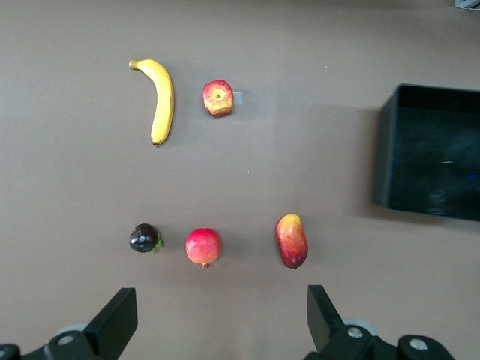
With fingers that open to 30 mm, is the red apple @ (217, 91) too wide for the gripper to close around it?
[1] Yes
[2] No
[1] Yes
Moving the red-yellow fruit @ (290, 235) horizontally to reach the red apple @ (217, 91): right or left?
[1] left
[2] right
[1] left
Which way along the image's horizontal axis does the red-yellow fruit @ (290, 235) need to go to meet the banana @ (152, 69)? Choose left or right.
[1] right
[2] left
[2] left
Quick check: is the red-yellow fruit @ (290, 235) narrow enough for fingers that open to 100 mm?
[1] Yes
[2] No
[1] Yes
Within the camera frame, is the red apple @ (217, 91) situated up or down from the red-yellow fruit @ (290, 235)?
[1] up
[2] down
[1] up
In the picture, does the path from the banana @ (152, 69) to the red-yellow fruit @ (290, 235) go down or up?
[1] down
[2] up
[1] down
